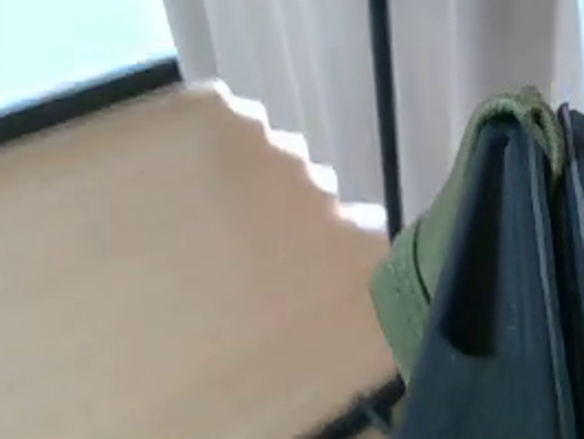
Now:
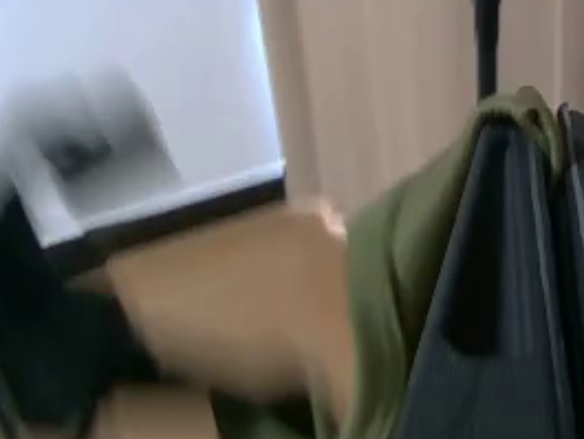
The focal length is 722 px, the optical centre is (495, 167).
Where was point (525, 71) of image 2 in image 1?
out of view
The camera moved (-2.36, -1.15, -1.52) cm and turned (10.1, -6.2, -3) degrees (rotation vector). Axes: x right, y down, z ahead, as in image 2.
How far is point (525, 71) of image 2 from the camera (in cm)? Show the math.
Same point in image 1: out of view, so can't triangulate
Estimated depth ≈ 91.7 cm
